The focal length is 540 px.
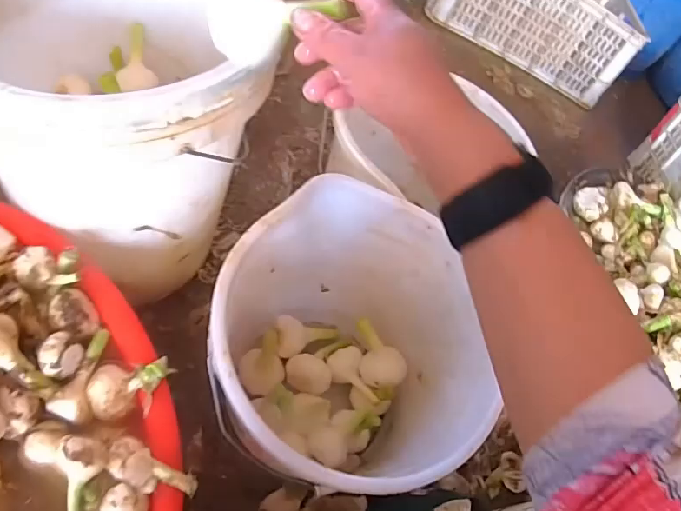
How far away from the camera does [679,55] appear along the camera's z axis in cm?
157.4

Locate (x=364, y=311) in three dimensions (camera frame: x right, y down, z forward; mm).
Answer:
(31, 69, 671)

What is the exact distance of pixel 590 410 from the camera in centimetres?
22.5

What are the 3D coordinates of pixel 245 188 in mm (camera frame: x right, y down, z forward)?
(-146, -107, 831)

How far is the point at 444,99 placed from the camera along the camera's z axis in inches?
10.50

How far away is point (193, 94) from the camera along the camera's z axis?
0.383 meters

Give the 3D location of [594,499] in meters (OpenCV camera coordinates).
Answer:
(0.124, 0.105, 0.210)

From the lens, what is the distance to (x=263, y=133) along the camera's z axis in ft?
2.894

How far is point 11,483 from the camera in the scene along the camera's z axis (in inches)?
14.33

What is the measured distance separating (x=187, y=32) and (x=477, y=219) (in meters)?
0.533

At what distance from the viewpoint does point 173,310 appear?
0.687 m

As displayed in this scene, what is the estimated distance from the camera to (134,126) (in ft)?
1.205

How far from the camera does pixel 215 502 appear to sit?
1.932 feet
